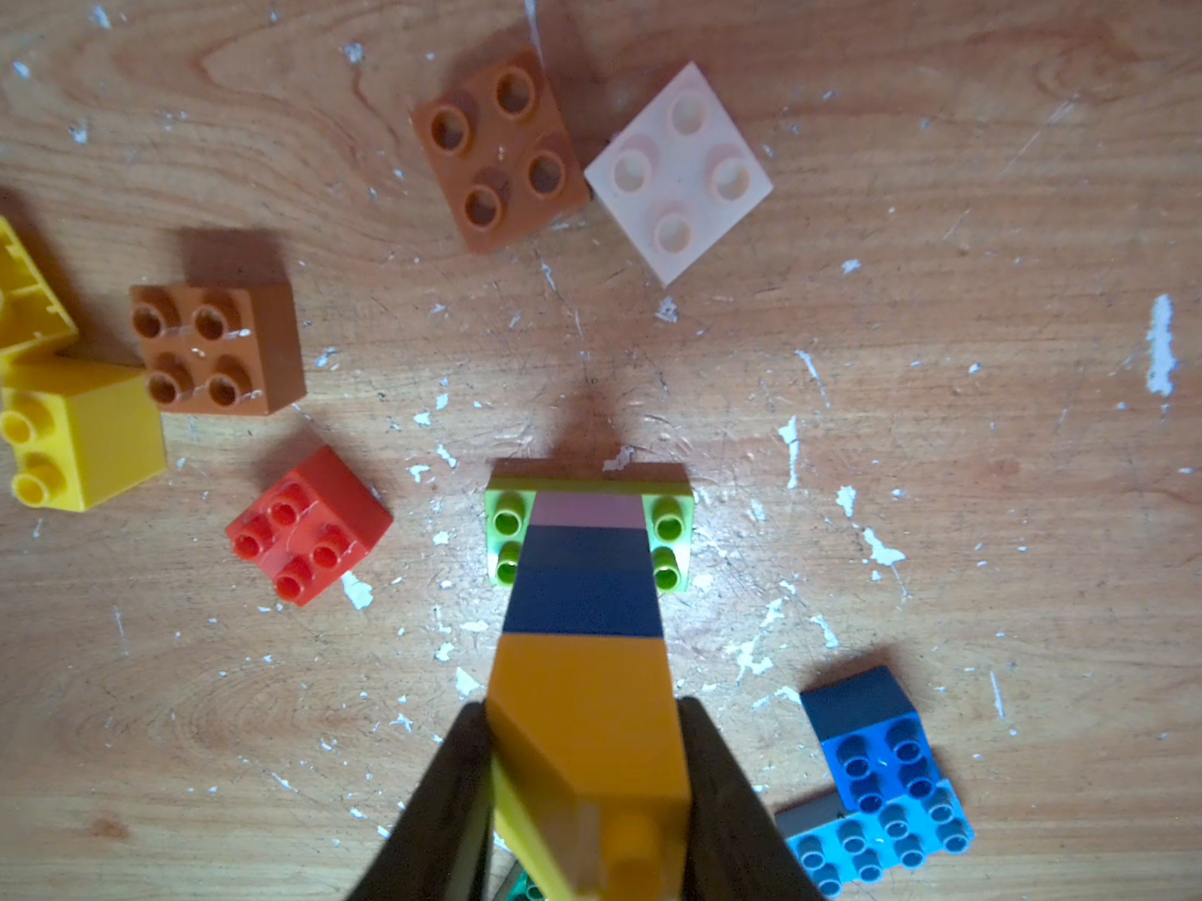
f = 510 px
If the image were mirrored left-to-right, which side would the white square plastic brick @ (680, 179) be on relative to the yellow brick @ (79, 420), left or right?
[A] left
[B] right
[A] left
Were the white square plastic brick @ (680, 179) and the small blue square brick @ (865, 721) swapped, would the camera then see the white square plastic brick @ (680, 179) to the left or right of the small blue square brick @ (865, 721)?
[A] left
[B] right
[B] right
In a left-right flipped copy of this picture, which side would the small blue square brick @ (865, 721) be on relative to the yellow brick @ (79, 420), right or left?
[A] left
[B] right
[A] left
